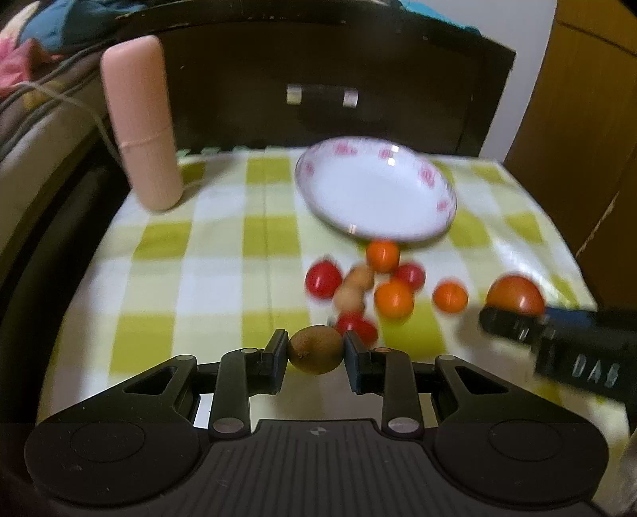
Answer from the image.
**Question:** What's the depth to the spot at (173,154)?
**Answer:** 0.266 meters.

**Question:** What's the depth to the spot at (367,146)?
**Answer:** 0.367 meters.

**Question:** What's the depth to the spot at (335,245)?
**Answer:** 0.291 meters.

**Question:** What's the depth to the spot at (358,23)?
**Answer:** 0.265 meters.

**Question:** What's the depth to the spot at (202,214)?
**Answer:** 0.301 meters.

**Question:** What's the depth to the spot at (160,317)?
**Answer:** 0.220 meters.

